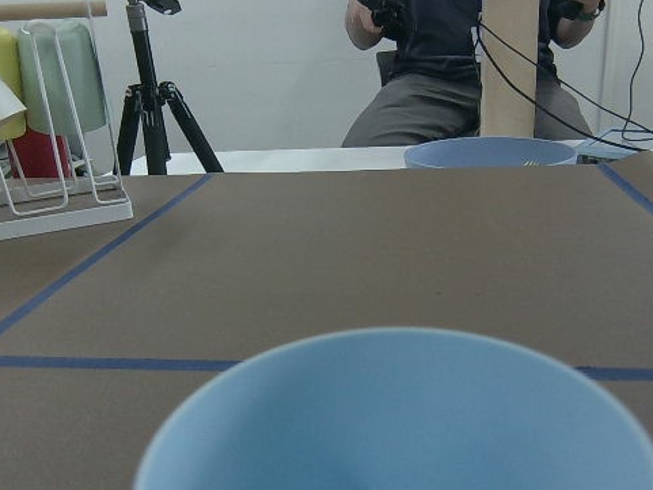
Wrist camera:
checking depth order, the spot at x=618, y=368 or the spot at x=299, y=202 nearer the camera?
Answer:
The spot at x=618, y=368.
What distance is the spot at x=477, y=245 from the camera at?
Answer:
0.459 m.
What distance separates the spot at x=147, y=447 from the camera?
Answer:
0.253 m.
